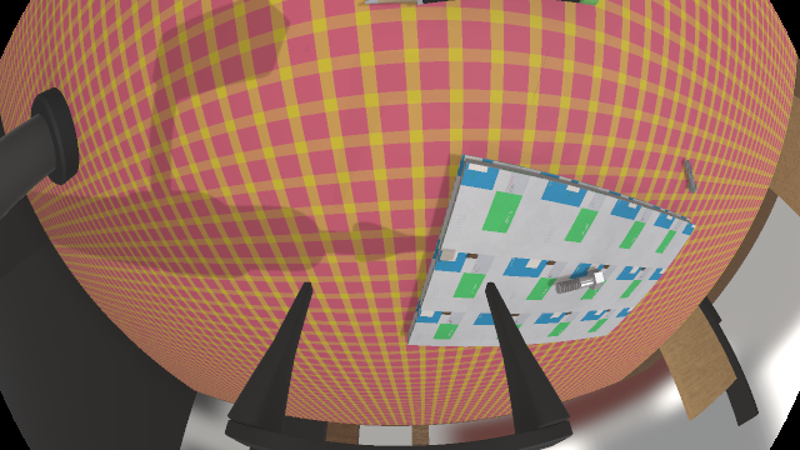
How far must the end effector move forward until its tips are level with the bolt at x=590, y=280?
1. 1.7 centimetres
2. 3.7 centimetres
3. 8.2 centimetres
1. 1.7 centimetres
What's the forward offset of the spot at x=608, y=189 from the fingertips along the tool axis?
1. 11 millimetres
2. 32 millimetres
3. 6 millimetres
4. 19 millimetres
2. 32 millimetres
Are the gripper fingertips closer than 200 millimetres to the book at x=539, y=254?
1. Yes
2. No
1. Yes
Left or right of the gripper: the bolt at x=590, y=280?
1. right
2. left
1. right
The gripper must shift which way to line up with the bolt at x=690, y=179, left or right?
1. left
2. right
2. right
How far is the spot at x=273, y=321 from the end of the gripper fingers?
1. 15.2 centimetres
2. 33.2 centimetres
1. 15.2 centimetres
